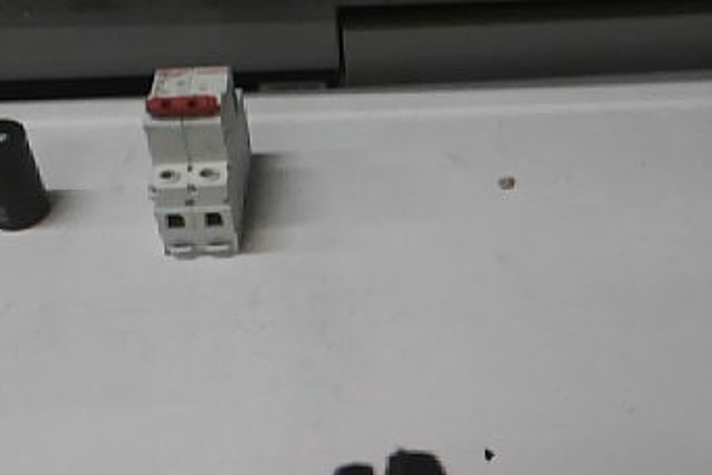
<question>What's the range from the camera to the breaker? I need it in centimeters. Tell me briefly.</question>
<answer>About 45.3 cm.</answer>
